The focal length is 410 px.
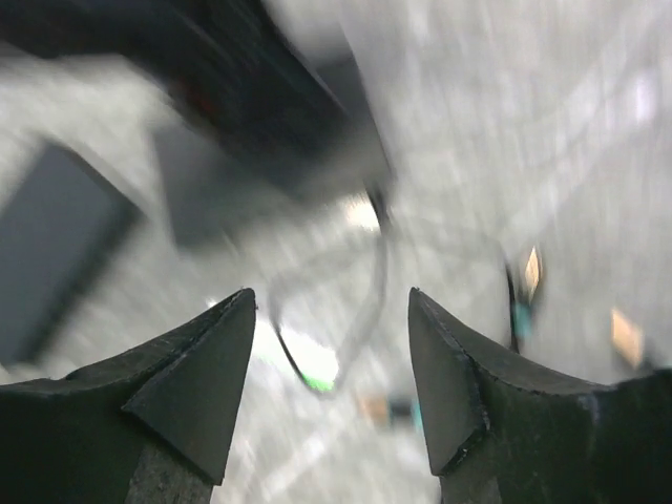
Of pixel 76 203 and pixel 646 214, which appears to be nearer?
pixel 646 214

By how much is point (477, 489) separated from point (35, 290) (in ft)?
1.162

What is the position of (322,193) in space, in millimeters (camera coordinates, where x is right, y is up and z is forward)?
(-14, 36, 265)

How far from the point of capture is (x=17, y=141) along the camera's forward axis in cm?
36.2

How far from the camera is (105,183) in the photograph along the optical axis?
31.4 centimetres

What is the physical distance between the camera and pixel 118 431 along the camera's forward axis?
2.45 inches

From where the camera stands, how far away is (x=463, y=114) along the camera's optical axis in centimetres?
27.4

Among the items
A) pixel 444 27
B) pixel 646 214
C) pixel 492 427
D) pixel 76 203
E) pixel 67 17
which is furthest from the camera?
pixel 76 203

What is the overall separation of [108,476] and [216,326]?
0.047m

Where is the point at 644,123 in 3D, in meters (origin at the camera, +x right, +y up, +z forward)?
(0.182, 0.077, 0.248)

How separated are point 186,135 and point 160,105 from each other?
0.198 ft

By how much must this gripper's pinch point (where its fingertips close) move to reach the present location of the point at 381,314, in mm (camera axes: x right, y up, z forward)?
(30, -25, 126)

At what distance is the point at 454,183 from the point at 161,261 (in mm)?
225

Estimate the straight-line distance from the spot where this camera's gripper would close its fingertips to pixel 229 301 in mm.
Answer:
36

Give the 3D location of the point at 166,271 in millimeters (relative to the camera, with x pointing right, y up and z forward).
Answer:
(-137, -17, 317)

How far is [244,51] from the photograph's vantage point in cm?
19.1

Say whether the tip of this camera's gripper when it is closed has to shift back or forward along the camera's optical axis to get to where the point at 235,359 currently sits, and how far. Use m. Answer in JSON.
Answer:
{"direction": "back", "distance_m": 0.025}

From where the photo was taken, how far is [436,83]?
0.280 meters

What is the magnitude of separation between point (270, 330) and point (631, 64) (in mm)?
290

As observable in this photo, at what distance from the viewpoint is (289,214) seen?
296 mm

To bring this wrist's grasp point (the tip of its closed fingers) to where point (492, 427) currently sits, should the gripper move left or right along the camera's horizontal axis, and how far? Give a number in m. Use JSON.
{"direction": "right", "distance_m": 0.029}

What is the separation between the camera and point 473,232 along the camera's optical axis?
26.6 centimetres

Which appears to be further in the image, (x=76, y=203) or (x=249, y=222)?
(x=76, y=203)

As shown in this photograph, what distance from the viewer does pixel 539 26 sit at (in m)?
0.267

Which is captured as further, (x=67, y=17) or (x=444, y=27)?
(x=444, y=27)

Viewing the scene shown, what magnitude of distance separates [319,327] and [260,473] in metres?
0.111

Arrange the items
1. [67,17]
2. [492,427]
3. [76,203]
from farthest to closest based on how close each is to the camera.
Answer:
[76,203], [67,17], [492,427]
